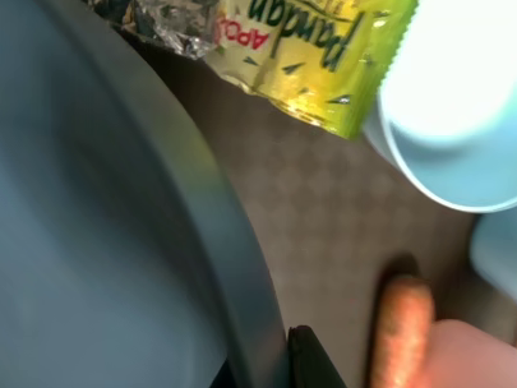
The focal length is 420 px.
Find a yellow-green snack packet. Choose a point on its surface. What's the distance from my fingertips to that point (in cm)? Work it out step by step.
Where the fingertips would meet: at (267, 348), depth ~ 9.5 cm
Yellow-green snack packet: at (312, 24), depth ~ 14.9 cm
Ahead = object depth - fingertip depth = 14.9 - 9.5 = 5.4 cm
Right of the fingertips ~ 1.6 cm
Down from the fingertips ~ -9.7 cm
Total distance = sqrt(ahead**2 + right**2 + down**2) = sqrt(5.4**2 + 1.6**2 + (-9.7)**2) = 11.2 cm
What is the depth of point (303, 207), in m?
0.213
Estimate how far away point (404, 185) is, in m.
0.228
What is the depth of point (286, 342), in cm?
7.9
